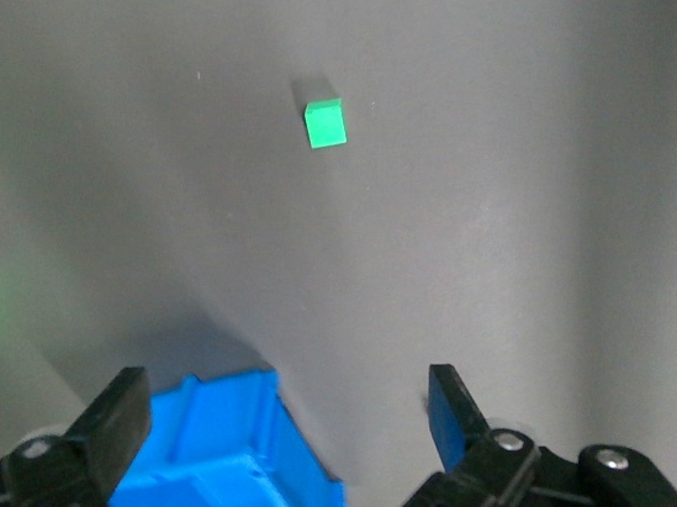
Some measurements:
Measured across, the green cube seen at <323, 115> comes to 0.037 m.
